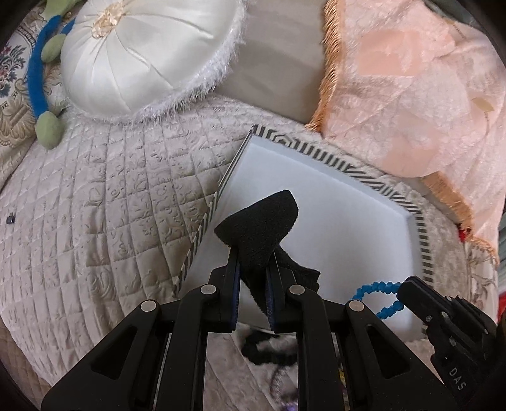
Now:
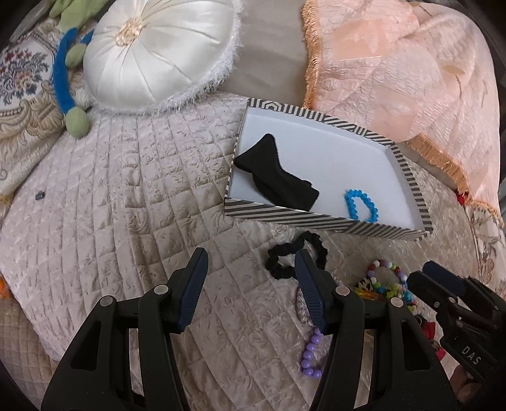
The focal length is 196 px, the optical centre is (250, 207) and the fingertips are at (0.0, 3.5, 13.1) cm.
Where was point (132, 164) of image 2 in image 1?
[95, 201]
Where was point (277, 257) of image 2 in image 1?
[257, 343]
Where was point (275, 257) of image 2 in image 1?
[252, 345]
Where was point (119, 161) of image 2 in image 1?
[82, 194]
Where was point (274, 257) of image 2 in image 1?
[251, 346]
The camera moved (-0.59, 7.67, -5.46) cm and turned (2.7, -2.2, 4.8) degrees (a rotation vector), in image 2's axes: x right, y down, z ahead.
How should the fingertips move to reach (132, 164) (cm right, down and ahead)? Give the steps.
Match in image 1: (95, 201)
Lens distortion: too large to triangulate
Depth by eye ≈ 24.1 cm
Right of the camera ≈ -17.1 cm
Down from the camera ≈ -6.2 cm
From the fingertips = (right, down, depth) − fingertips = (-17.1, -6.2, 24.1) − (0.0, 3.5, 13.1) = (-17.1, -9.7, 11.0) cm
Would closing now pinch that exact spot? no
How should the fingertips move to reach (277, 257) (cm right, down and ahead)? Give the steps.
Match in image 1: (257, 343)
Lens distortion: too large to triangulate
Depth by eye ≈ 18.5 cm
Right of the camera ≈ 2.7 cm
Down from the camera ≈ 4.9 cm
From the fingertips = (right, down, depth) − fingertips = (2.7, 4.9, 18.5) − (0.0, 3.5, 13.1) = (2.7, 1.4, 5.4) cm
Would closing now pinch that exact spot? no
